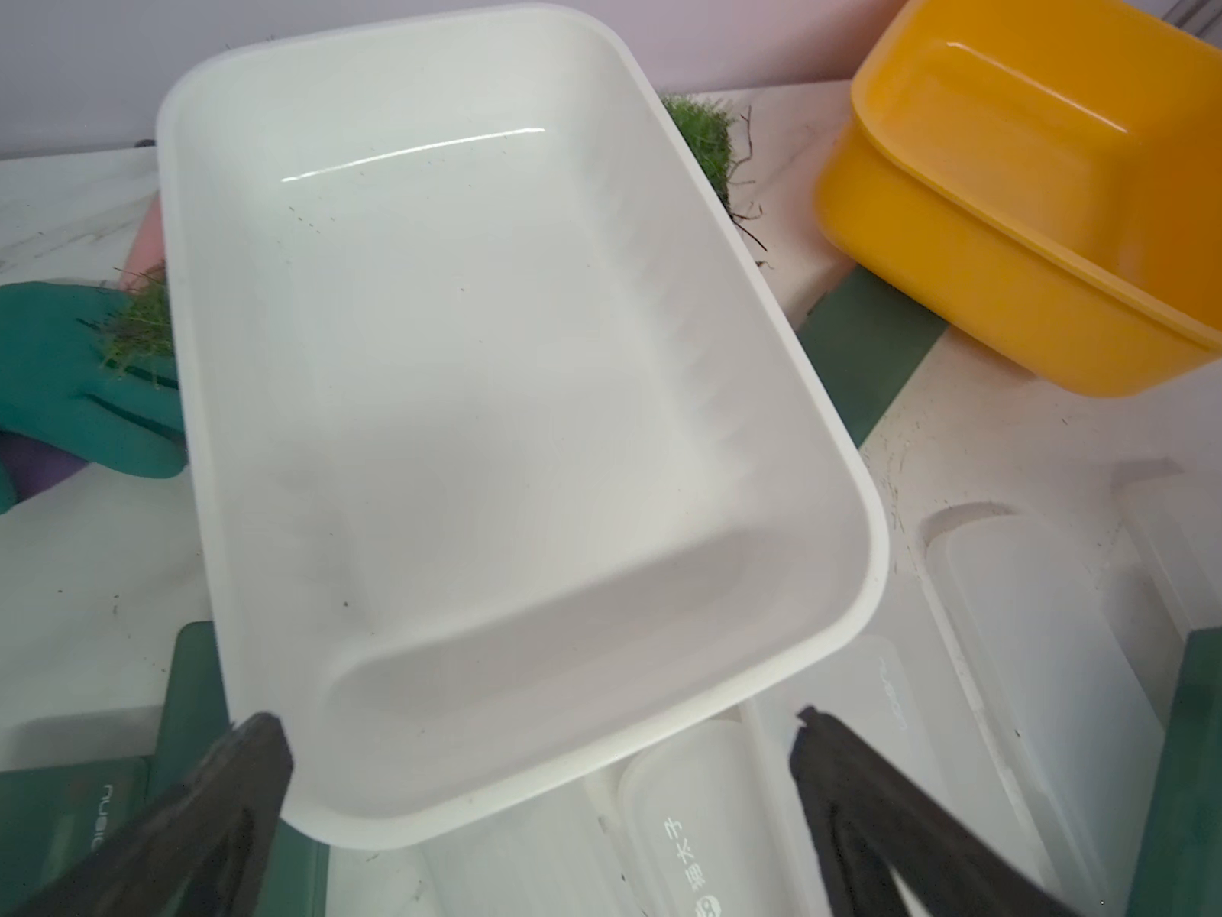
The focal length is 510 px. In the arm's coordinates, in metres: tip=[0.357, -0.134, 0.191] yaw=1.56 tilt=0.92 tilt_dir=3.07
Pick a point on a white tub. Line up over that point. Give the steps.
White tub: pixel (502, 413)
Going straight down, the gripper lands at: (523, 727)
Error right in the image ≈ -0.015 m
Error up in the image ≈ 0.146 m
Image right, in the arm's axes = (cos(yaw), sin(yaw)) = (cos(1.56), sin(1.56)) = (0.011, 1.000)
Image up, in the arm's axes = (-sin(yaw), cos(yaw)) = (-1.000, 0.011)
Move = error right * image right + error up * image up = -0.015 * (0.011, 1.000) + 0.146 * (-1.000, 0.011) = (-0.146, -0.013) m
Goal = tip + move = (0.357, -0.134) + (-0.146, -0.013) = (0.211, -0.147) m
Length of the move = sqrt((-0.146)^2 + (-0.013)^2) = 0.147 m
Lined up to begin with (within 0.02 m)? 0.147 >= 0.02, so no
